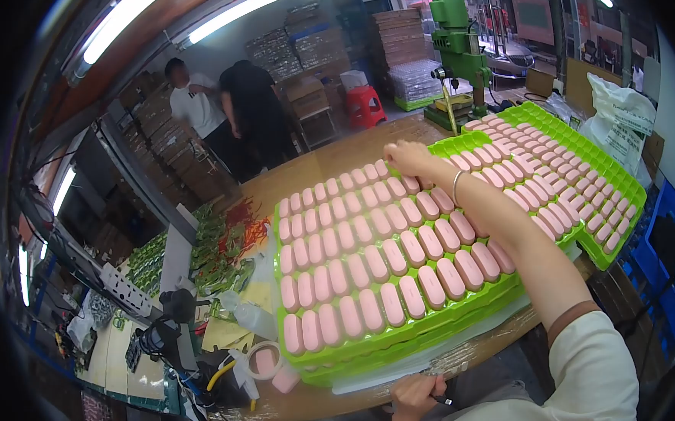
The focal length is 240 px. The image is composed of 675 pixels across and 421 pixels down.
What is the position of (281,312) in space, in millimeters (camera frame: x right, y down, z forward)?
(-95, 168, 358)

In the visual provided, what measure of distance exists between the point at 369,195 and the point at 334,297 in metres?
0.219

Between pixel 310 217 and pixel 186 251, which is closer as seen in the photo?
pixel 310 217

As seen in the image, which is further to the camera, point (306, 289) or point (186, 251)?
point (186, 251)

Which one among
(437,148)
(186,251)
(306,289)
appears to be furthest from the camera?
(186,251)

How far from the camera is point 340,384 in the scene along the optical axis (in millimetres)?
320

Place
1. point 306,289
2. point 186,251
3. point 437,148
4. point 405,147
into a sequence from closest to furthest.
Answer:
point 306,289 < point 405,147 < point 437,148 < point 186,251

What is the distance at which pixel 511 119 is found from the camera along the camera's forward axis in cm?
58.1

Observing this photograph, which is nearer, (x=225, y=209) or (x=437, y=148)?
(x=437, y=148)

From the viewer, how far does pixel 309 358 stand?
0.950 feet

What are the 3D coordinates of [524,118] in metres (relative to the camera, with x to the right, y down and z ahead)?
(0.623, -0.325, 0.568)

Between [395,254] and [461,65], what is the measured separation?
0.685 metres

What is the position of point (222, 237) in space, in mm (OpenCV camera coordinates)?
(-396, 89, 737)

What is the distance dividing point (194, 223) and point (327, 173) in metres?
0.556

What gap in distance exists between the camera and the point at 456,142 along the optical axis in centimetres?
53.0

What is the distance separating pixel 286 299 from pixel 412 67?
122.07 inches

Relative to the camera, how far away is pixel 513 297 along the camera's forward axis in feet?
0.942

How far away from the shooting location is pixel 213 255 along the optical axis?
0.686 metres

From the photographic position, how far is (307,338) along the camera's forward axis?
302mm

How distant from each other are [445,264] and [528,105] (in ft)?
2.586

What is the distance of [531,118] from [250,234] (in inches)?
40.51

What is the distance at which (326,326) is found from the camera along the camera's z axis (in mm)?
308

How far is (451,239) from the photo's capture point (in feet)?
1.084
